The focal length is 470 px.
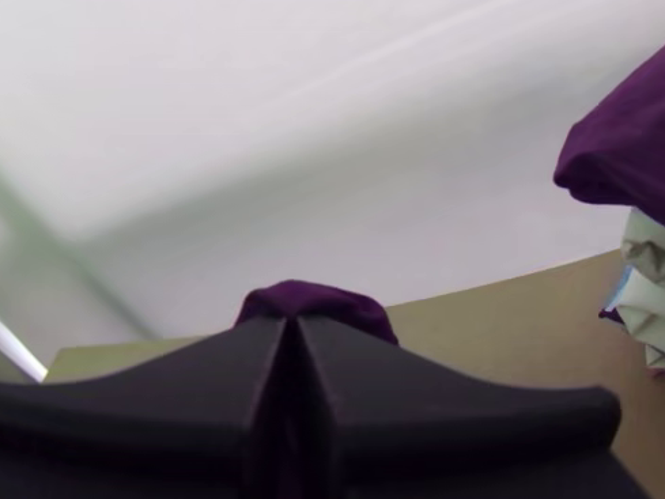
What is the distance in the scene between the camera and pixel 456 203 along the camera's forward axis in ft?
1.554

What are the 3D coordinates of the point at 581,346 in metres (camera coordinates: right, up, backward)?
(0.190, -0.077, -0.316)

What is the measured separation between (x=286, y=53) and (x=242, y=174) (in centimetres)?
15.5

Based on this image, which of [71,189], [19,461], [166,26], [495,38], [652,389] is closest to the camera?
[19,461]

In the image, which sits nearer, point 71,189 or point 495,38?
point 495,38

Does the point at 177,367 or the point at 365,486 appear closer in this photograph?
the point at 365,486

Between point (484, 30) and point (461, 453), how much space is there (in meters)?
0.382

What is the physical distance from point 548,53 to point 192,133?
36.7cm

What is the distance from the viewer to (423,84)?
1.286 ft

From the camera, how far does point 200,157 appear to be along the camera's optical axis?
0.497m

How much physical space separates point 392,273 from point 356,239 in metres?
0.065

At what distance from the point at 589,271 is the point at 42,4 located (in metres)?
0.597

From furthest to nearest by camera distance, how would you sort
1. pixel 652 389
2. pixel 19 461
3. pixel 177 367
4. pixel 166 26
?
pixel 166 26, pixel 652 389, pixel 177 367, pixel 19 461

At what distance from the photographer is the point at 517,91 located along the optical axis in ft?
1.237

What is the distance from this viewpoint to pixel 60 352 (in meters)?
0.759

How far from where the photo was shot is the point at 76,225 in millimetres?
627

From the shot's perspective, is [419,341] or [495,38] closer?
[495,38]

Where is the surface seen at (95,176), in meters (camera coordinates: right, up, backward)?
(-0.308, 0.091, -0.549)

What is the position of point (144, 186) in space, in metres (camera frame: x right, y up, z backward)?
(-0.233, 0.075, -0.545)

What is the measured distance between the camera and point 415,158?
1.468ft

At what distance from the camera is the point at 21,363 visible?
1.048 meters

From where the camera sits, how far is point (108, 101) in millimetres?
463

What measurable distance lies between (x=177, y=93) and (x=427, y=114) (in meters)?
0.253
